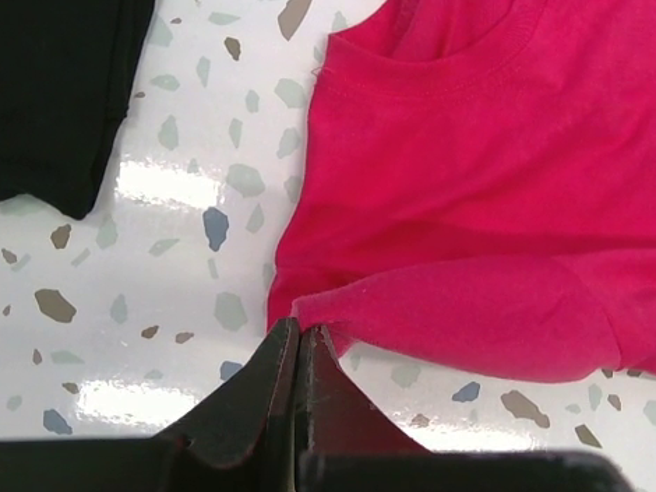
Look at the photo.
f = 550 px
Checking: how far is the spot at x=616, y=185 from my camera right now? 29.2 cm
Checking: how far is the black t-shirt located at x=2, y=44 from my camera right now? 24.2 cm
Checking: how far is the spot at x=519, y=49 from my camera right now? 28.3 cm
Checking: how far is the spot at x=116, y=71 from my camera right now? 25.2 cm
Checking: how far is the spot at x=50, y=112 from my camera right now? 24.4 cm
